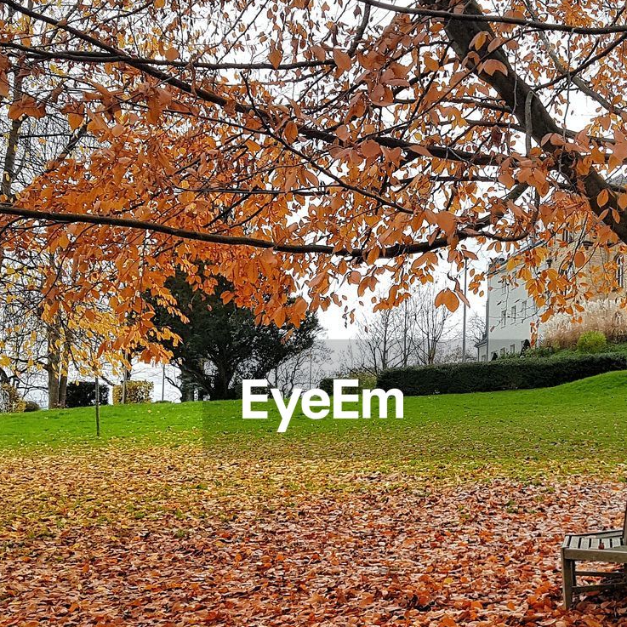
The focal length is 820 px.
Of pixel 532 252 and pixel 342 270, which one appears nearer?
pixel 342 270

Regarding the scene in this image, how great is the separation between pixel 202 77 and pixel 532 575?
16.0 ft

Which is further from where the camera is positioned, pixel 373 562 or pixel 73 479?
pixel 73 479

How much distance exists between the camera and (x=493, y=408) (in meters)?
25.4

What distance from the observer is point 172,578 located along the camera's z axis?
792 cm

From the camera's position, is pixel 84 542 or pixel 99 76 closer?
pixel 84 542

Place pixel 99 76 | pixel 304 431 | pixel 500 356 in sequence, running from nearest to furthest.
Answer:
pixel 99 76, pixel 304 431, pixel 500 356

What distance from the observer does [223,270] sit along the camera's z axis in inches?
297

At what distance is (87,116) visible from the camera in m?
5.31

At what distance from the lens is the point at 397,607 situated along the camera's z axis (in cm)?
623

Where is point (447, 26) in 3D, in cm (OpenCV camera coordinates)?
(85, -180, 533)

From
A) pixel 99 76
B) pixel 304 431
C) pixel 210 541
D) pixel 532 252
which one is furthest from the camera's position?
pixel 304 431

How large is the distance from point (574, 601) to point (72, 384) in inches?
1348

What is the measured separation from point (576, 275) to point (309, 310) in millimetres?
3998

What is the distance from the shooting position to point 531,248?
6484 mm

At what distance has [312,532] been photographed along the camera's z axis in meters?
9.63

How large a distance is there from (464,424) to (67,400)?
2114cm

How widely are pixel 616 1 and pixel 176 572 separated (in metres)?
6.52

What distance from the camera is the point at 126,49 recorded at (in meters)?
8.35

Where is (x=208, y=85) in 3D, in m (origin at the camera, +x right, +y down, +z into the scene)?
(-0.73, -1.60, 6.04)

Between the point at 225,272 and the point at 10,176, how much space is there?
317 inches

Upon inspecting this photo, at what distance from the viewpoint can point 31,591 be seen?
772 centimetres

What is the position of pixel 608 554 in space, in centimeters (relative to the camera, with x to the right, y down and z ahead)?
(195, 159, 517)
